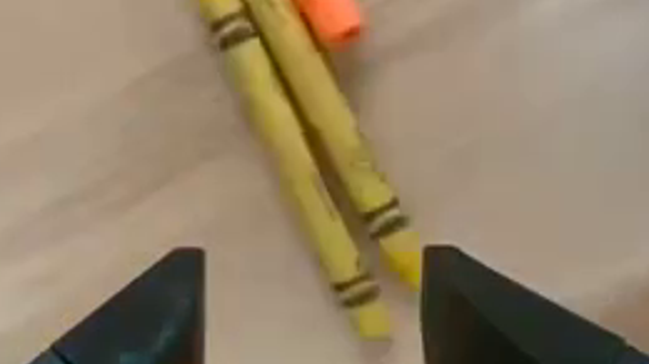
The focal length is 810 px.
Q: Camera distance of point (215,240), in inches? Tell me briefly.
A: It's roughly 7.1 inches from the lens.
Q: Need depth of point (128,33) from the camera. Measure in inches. Tell me briefly.
A: Depth: 6.7 inches.
Q: Report the depth value at point (627,73). Measure in inches. Tell me briefly.
A: Estimated at 7.2 inches.
Q: Point (81,305) and point (607,337): which is further from the camera? Tell me briefly.
A: Looks like point (81,305).
Q: I'd like the distance from the camera to point (310,198). Measure in inches. Tell me briefly.
A: Maybe 6.9 inches.
Q: From the camera, how far is point (505,248), in inches? Tell me briefly.
A: About 7.3 inches.
Q: Checking: how far is point (215,240) from point (607,337), in inches? Tell me briefly.
A: Straight line: 4.4 inches.
Q: I want to know how far point (627,73) is from point (310,198). Measure in inches. Tell me briefly.
A: The distance is about 2.9 inches.
